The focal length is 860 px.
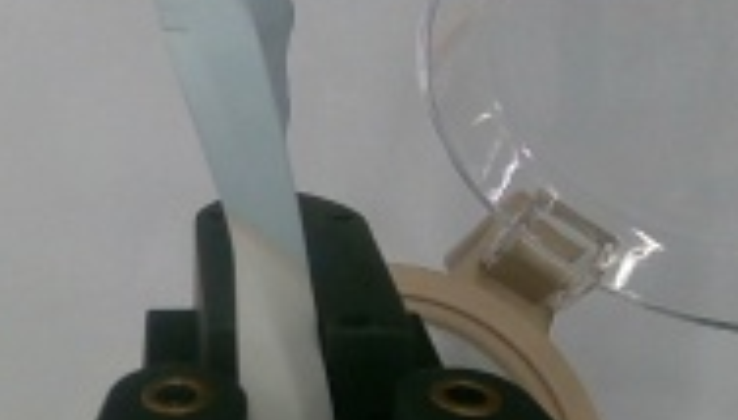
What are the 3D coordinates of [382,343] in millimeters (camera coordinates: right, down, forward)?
(1, 14, 89)

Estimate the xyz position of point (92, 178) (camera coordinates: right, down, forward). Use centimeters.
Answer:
(-8.5, -1.0, 25.3)

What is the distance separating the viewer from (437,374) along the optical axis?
3.27 inches

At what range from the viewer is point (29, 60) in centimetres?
26.3

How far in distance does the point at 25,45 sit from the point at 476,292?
17.8 centimetres

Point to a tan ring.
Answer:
[504, 331]

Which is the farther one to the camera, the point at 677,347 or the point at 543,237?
the point at 677,347

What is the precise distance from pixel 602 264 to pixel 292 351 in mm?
77

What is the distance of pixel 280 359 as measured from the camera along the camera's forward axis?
8.9cm

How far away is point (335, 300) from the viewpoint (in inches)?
3.72

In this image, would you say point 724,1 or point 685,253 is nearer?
point 685,253

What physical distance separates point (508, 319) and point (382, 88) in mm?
136

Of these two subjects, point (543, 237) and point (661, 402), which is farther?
point (661, 402)

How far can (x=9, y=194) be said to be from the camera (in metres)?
0.246

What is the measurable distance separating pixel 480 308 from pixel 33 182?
0.500ft

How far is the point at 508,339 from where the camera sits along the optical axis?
0.162 metres

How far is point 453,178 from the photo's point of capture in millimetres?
277

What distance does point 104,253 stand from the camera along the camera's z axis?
24.6 cm

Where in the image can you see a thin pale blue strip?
(249, 186)
